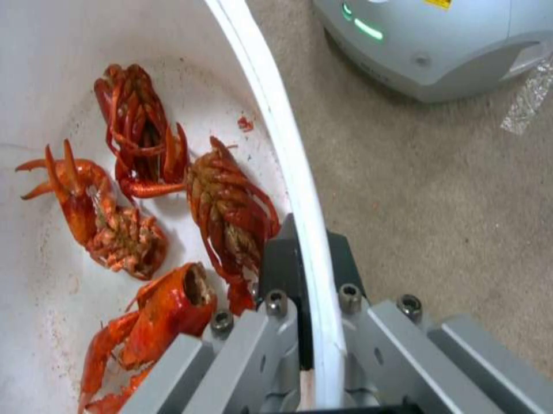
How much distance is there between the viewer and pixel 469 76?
0.526m

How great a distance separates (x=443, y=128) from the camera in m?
0.649

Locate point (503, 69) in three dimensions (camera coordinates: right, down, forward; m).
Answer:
(0.419, -0.196, 0.522)

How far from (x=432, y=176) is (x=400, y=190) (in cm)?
7.5

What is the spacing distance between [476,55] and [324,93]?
336 millimetres

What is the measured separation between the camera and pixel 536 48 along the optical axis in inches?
18.86

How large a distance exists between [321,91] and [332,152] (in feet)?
0.400

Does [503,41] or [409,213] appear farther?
[409,213]

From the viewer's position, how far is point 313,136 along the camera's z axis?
2.444ft

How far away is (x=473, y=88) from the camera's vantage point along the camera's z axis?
57.2cm

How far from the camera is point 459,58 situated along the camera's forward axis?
0.479 m

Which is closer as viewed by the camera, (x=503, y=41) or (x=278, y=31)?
(x=503, y=41)

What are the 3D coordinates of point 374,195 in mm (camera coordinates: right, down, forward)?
(240, -26, 697)

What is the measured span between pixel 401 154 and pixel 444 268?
0.225 m

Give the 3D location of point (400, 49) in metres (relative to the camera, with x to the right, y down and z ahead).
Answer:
(0.224, -0.218, 0.511)

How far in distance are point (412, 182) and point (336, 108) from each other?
0.747 feet

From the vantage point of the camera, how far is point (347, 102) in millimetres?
713

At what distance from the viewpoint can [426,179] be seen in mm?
663

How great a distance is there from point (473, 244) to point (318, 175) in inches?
14.71

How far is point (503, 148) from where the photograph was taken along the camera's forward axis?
616 millimetres

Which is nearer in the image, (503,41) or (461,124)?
(503,41)
